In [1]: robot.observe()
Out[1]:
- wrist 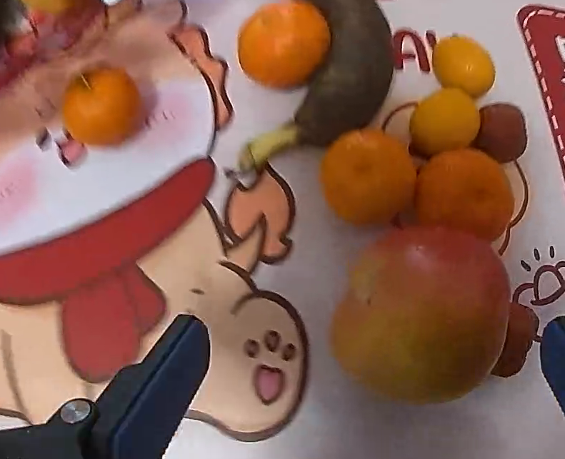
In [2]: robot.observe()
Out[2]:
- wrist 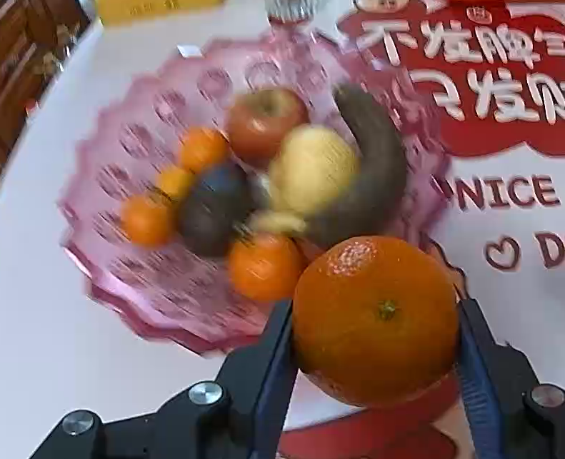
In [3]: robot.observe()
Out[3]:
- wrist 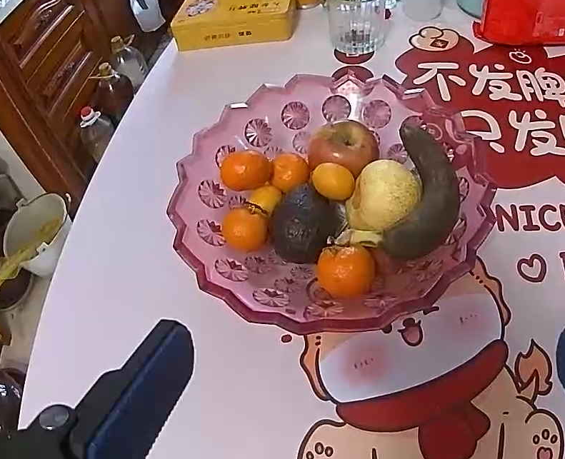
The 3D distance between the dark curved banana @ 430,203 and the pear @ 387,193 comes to 3.5 cm.
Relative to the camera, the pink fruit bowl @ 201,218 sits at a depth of 38.2 cm.
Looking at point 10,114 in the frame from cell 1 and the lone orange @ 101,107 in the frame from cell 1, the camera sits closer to the lone orange @ 101,107 in the frame from cell 1.
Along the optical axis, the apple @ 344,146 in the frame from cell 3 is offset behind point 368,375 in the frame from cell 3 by 5.3 cm.
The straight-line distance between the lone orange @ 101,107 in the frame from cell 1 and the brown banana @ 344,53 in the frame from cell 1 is 11.6 cm.
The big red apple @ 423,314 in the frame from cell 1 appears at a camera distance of 12.9 cm.
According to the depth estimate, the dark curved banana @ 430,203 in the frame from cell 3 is 32.7 cm from the camera.
